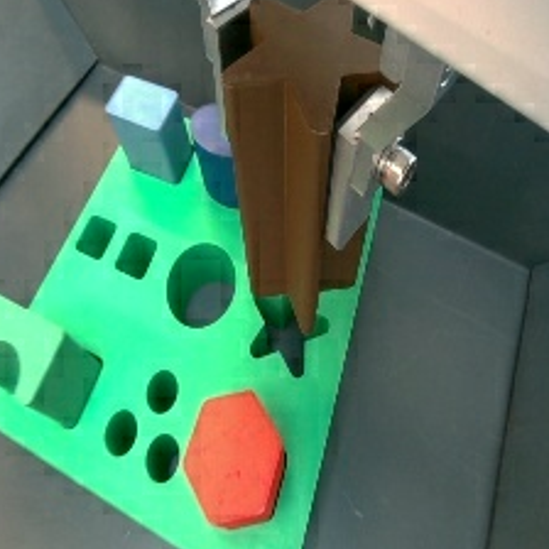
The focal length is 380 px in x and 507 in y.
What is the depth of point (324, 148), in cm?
11.2
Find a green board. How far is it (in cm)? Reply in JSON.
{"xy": [116, 287], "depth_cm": 29.1}
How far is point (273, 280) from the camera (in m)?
0.181
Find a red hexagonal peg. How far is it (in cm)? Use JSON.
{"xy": [234, 461], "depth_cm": 19.0}
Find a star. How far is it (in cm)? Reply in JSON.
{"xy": [302, 72], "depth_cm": 12.0}
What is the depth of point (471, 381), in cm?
29.7
